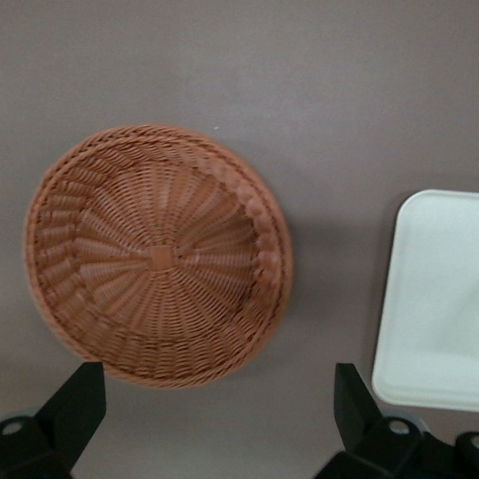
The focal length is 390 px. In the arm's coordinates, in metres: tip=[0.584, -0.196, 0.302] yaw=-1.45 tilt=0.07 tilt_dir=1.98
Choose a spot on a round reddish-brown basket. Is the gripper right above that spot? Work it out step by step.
Round reddish-brown basket: pixel (158, 244)
Going straight down, the gripper lands at: (256, 242)
Gap right in the image: about -0.114 m
Gap up in the image: about -0.004 m
Image right, in the arm's axes = (cos(yaw), sin(yaw)) = (cos(-1.45), sin(-1.45)) = (0.121, -0.993)
Image up, in the arm's axes = (-sin(yaw), cos(yaw)) = (0.993, 0.121)
Move = gap right * image right + gap up * image up = -0.114 * (0.121, -0.993) + (-0.004) * (0.993, 0.121) = (-0.018, 0.113) m
Target = tip + move = (0.584, -0.196) + (-0.018, 0.113) = (0.566, -0.083) m
Distance to move = sqrt((-0.018)^2 + 0.113^2) = 0.114 m
Lined up (within 0.02 m)? 0.114 >= 0.02, so no
